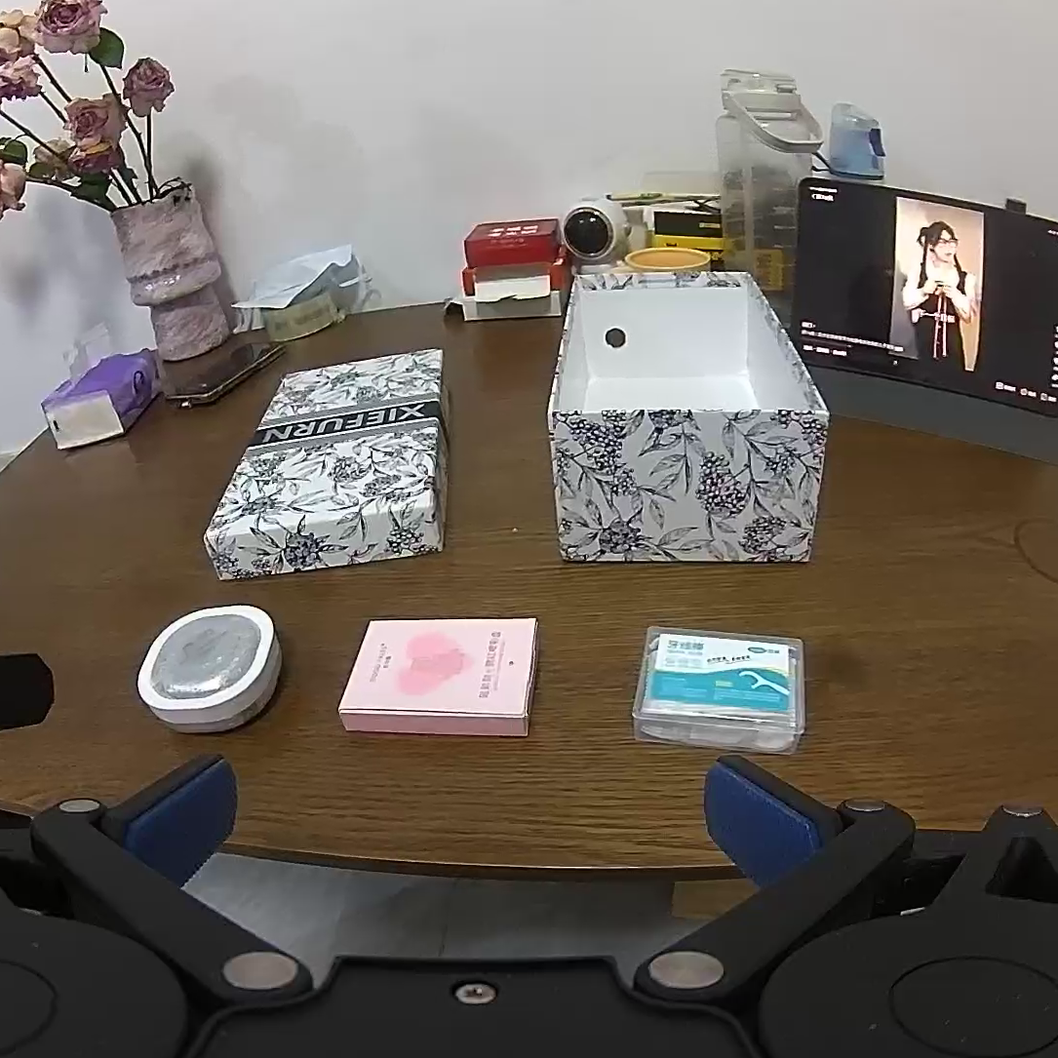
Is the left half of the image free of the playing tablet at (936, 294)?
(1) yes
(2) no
1
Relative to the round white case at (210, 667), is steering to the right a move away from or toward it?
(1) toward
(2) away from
2
